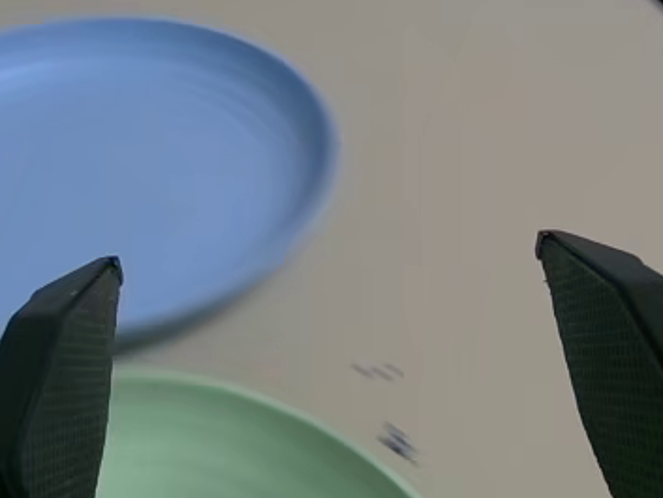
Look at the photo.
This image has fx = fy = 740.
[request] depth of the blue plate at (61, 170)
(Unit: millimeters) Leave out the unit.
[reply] 288
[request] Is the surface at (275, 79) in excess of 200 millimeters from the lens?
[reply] Yep.
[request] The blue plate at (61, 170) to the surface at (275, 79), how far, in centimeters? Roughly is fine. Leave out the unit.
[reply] 10
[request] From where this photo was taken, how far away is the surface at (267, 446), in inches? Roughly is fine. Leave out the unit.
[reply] 9
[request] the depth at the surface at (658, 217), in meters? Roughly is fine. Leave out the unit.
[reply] 0.31
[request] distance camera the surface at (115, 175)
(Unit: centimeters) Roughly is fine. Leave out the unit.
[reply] 29
